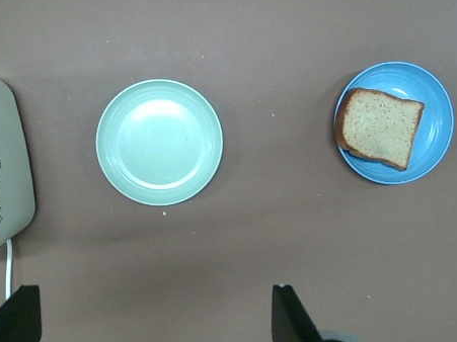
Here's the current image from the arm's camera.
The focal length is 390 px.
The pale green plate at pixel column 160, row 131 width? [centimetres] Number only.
19.7
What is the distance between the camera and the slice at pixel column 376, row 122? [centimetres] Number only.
61.2
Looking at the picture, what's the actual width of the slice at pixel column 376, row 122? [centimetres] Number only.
13.3
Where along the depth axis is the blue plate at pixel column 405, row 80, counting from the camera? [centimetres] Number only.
64.0
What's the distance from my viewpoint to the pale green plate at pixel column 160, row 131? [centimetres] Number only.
63.1
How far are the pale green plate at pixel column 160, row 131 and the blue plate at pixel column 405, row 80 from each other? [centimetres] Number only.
41.1
